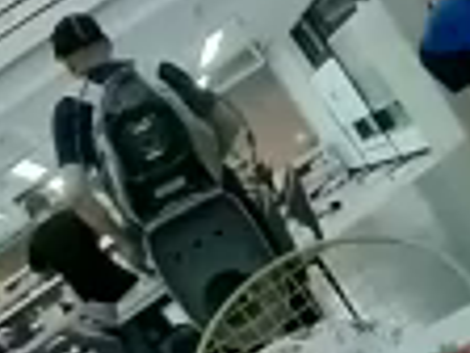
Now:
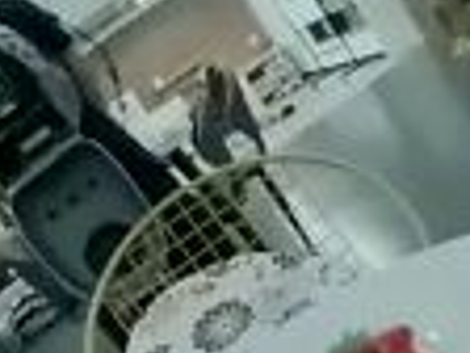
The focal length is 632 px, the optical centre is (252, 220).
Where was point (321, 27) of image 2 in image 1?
[366, 124]
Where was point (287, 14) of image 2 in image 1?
[334, 113]
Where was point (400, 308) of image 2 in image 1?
out of view
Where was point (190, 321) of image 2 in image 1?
out of view
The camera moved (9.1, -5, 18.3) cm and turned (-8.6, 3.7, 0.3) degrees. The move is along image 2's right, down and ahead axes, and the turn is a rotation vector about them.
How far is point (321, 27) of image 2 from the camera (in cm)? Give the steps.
Same point in image 1: (366, 124)
Lens distortion: too large to triangulate
Depth by eye ≈ 525.5 cm
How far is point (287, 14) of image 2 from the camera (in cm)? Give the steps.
Same point in image 1: (334, 113)
Lens distortion: too large to triangulate
Depth by eye ≈ 523.3 cm
